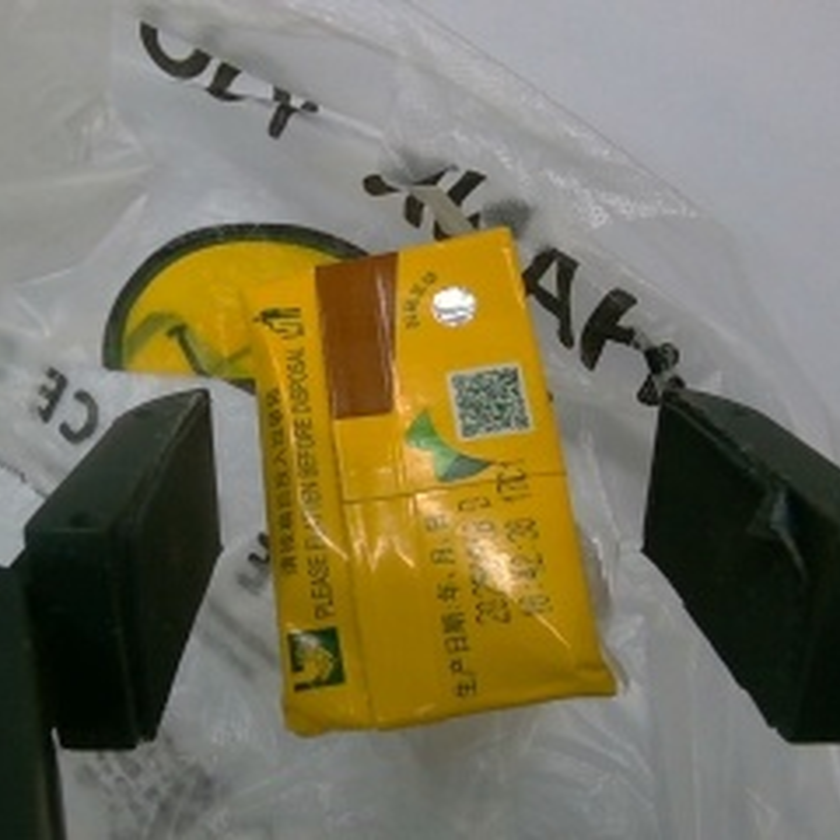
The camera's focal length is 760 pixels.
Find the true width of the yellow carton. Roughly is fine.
roughly 4 cm
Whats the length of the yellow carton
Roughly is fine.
I'd put the yellow carton at 6 cm.
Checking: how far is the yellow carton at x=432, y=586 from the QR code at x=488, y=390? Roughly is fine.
3 cm
